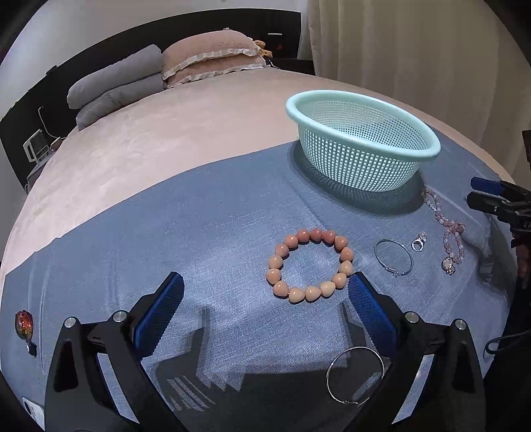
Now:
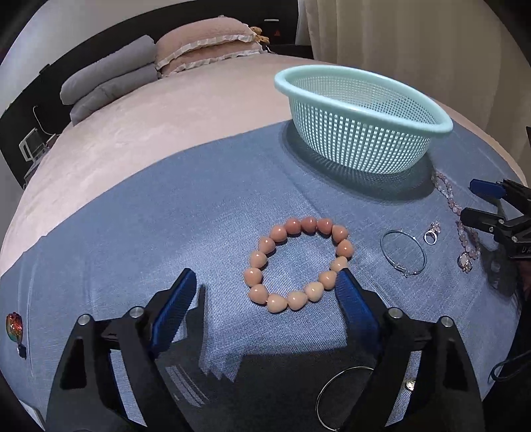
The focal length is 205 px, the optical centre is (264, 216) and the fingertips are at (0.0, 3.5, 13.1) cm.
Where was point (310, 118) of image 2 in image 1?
[317, 144]
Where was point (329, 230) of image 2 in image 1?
[332, 239]
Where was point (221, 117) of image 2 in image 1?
[232, 134]
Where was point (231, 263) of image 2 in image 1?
[252, 265]
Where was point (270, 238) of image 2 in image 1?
[285, 244]
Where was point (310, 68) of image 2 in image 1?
[316, 94]
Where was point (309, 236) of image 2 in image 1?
[316, 244]
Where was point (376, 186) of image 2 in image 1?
[371, 203]
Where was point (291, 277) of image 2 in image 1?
[302, 276]
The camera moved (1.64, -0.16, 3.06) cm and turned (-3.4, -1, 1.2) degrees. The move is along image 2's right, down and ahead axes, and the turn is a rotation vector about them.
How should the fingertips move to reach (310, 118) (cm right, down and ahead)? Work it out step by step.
Match in image 1: (317, 144)
Lens distortion: large, but it has little effect on this depth
Corrected for the turn = (317, 144) rotated by (3.4, 1, -1.2) degrees = (320, 128)
Parallax in x = 320 − 310 = 10 px
Pixels from centre = 320 − 264 = 56 px
Depth = (focal length × move right − pixels from centre × move ahead) / parallax = (205 × 1.64 − 56 × 3.06) / 10 = (336.2 − 171.36) / 10 = 164.84 / 10 = 16.5 cm
Right of the camera ≈ 4.1 cm
Down from the camera ≈ -8.8 cm
Offset = (right, down, depth) − fingertips = (4.1, -8.8, 16.5) − (0.0, 3.5, 13.1) = (4.1, -12.3, 3.4) cm
Is that point where the fingertips would close? no
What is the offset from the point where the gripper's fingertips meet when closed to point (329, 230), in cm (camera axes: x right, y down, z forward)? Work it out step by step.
Match in image 1: (332, 239)
Lens distortion: small
Corrected for the turn = (332, 239) rotated by (3.4, 1, -1.2) degrees = (336, 225)
Parallax in x = 336 − 329 = 7 px, too small to triangulate
Depth by eye ≈ 13.9 cm
Right of the camera = (x − centre x) × depth / focal length = (329 − 264) × 13.9 / 205 = 4.4 cm
Down from the camera = (y − centre y) × depth / focal length = (230 − 216) × 13.9 / 205 = 0.9 cm
Offset = (right, down, depth) − fingertips = (4.4, 0.9, 13.9) − (0.0, 3.5, 13.1) = (4.4, -2.6, 0.8) cm
Is that point where the fingertips would close? no
